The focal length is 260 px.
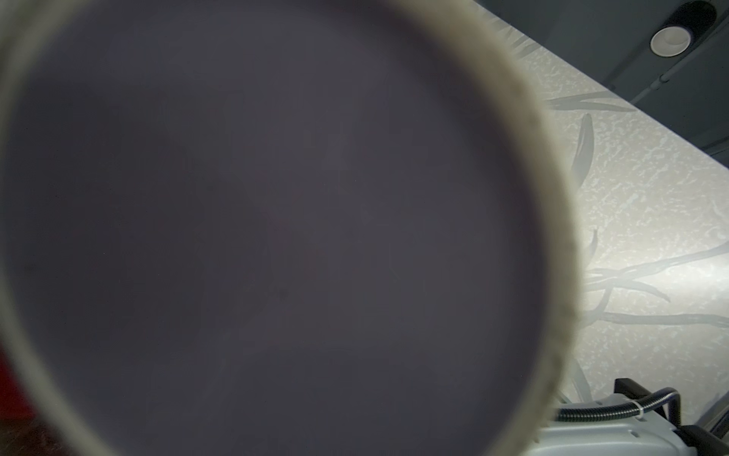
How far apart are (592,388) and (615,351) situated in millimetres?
88

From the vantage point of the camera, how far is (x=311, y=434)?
0.065 m

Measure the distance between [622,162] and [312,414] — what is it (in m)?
0.819

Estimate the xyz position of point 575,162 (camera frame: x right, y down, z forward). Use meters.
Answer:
(0.506, -0.144, 0.608)

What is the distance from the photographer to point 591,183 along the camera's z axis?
59.6 centimetres

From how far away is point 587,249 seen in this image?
583mm

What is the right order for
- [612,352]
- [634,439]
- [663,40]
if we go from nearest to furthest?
[634,439]
[612,352]
[663,40]

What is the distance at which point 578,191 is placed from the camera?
600mm

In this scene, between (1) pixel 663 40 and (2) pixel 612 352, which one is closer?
(2) pixel 612 352

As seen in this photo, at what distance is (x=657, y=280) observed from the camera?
0.547 metres

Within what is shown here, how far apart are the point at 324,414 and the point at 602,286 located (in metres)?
0.712

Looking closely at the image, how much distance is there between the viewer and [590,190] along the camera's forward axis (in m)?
0.595

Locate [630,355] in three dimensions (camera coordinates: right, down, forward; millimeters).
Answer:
(567, 254, 541)

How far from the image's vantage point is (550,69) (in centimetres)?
64.3

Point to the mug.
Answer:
(276, 217)

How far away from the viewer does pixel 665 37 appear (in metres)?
1.339

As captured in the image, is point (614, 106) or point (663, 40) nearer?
point (614, 106)
